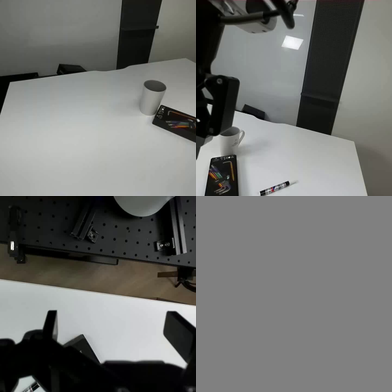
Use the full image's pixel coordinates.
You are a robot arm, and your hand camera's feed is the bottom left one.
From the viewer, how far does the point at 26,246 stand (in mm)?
448

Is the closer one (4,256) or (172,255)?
(172,255)

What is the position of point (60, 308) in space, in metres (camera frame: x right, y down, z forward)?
(-0.099, 0.039, 0.515)

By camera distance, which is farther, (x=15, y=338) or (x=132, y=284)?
(x=132, y=284)

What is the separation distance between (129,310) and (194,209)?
1.018 ft

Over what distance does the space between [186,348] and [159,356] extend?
1.687 ft

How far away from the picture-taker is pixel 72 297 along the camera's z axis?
52.1 centimetres

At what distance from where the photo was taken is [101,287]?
1.37 metres

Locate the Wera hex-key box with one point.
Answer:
(83, 348)

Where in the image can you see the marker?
[31,388]

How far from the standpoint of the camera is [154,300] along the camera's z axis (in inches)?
23.24

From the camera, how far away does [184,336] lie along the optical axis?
14.0cm

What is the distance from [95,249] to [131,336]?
10.55 inches

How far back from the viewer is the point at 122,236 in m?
0.50

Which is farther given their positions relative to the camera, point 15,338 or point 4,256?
point 4,256

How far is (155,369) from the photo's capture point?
0.313 ft

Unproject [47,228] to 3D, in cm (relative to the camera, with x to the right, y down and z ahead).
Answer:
(-11.7, -14.9, 44.9)

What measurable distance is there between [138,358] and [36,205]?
489 mm

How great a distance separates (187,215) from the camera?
0.55 m
